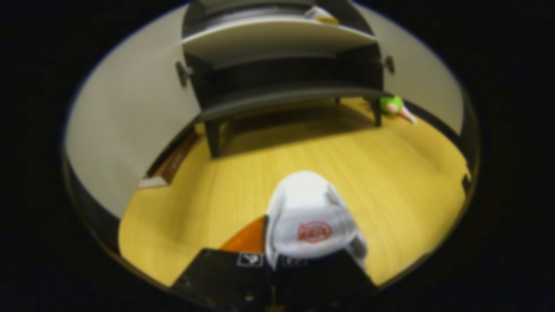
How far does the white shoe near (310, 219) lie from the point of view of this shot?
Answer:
Around 10.2 centimeters
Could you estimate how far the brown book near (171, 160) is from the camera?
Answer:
Around 28.3 centimeters
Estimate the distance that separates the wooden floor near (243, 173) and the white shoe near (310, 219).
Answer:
Around 18.2 centimeters
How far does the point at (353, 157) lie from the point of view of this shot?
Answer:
Around 23.5 centimeters
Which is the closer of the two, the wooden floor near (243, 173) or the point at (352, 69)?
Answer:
The wooden floor near (243, 173)
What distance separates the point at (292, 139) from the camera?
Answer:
Around 31.8 centimeters
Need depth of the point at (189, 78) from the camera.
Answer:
Around 17.9 centimeters
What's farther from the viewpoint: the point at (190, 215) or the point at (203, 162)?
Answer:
The point at (203, 162)
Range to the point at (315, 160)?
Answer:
Around 24.9 centimeters
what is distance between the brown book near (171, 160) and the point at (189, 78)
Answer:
Around 23.2 centimeters
